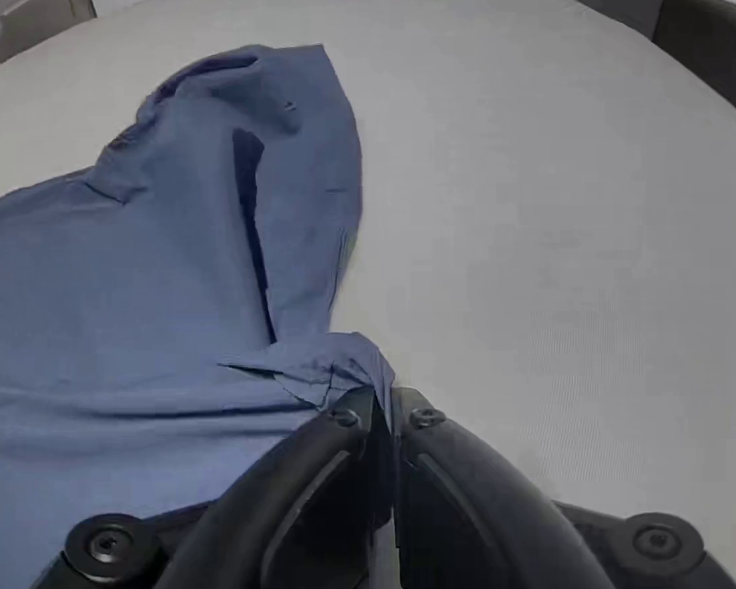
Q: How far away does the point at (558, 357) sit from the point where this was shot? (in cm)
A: The point at (558, 357) sits about 13.8 cm away.
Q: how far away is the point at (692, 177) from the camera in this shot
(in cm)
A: It's about 18.5 cm away.
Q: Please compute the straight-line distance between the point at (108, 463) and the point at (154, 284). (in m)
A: The distance is about 0.080 m.
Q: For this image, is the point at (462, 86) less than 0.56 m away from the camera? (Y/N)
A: Y
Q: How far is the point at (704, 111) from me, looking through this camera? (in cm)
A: Close to 23.3 cm.
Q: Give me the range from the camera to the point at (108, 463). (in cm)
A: I'd estimate 11.3 cm.
